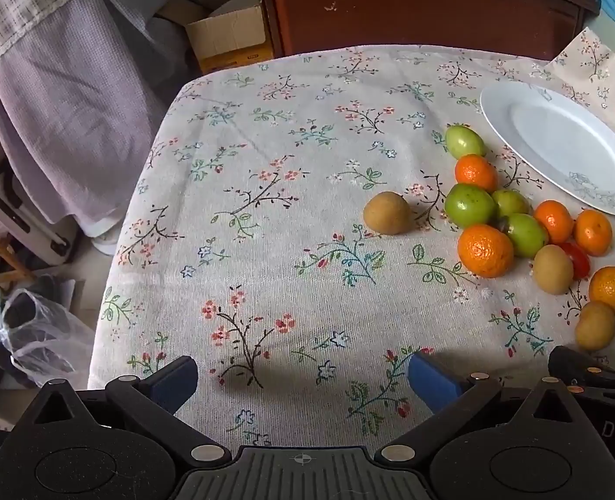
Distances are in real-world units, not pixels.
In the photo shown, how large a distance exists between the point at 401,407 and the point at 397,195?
0.118 meters

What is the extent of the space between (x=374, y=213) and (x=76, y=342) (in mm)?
488

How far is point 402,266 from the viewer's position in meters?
0.183

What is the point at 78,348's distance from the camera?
395 mm

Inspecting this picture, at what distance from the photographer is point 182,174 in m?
0.254

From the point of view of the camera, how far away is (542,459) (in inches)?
1.75

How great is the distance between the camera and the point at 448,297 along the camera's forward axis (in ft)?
0.550

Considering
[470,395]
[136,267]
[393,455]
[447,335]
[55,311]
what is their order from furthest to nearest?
[55,311], [136,267], [447,335], [470,395], [393,455]

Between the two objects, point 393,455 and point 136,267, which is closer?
point 393,455

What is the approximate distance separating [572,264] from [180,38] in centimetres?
57.6

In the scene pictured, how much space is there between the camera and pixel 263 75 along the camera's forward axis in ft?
1.131

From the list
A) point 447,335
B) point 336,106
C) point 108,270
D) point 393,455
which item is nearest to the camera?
point 393,455

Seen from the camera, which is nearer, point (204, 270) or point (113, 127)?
point (204, 270)

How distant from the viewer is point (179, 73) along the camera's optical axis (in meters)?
0.465

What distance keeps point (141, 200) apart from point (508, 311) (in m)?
0.273

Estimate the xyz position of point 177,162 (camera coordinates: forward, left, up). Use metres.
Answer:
(0.263, 0.114, 0.079)

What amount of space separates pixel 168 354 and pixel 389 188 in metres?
0.179

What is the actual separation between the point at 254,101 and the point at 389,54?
178mm

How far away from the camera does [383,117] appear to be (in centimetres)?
27.1

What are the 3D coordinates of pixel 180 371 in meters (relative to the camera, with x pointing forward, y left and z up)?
(0.117, 0.051, -0.048)

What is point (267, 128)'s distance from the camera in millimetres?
280

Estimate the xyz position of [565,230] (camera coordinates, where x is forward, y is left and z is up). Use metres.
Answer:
(0.161, -0.166, 0.017)

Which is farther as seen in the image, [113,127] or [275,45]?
[113,127]
